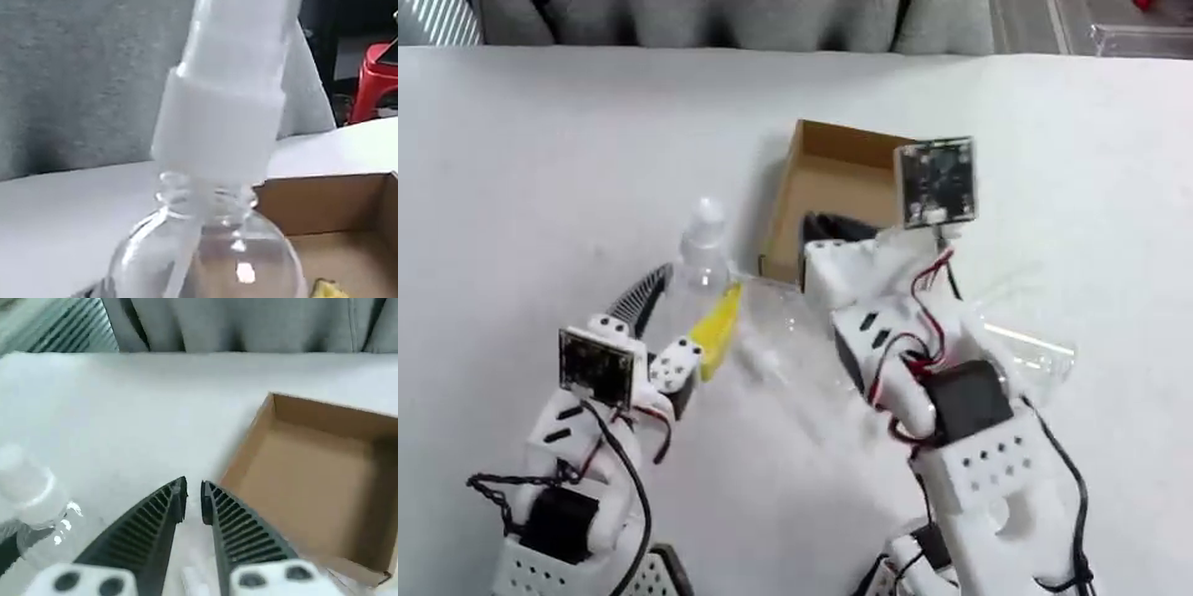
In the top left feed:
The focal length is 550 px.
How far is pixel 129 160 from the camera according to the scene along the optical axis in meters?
0.52

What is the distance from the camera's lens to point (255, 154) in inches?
3.91

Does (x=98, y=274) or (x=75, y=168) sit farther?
(x=75, y=168)

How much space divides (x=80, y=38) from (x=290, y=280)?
364mm

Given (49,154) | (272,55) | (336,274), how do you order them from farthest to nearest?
(49,154), (336,274), (272,55)

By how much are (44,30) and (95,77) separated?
58 millimetres

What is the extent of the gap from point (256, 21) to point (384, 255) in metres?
0.34

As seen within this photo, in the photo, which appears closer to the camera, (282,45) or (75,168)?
(282,45)

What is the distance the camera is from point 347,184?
1.340 feet

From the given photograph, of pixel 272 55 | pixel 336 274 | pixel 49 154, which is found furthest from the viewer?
pixel 49 154

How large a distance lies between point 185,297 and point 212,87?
0.04 meters

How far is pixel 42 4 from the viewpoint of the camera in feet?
1.35

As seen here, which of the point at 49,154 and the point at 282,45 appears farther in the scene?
the point at 49,154

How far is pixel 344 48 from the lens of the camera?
198.2 centimetres

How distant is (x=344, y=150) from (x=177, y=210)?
0.46 m

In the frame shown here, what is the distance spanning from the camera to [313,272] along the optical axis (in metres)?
0.38

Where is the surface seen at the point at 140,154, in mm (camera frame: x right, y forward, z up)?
(-56, 515, -5)

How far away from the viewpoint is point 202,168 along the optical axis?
99 millimetres

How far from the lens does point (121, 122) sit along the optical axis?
0.49m

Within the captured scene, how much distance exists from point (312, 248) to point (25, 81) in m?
0.26

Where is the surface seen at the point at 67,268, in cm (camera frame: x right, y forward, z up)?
(-9.5, 38.8, -8.7)

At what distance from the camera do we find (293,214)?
0.41m

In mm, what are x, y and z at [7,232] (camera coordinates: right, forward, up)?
(-154, 430, -68)
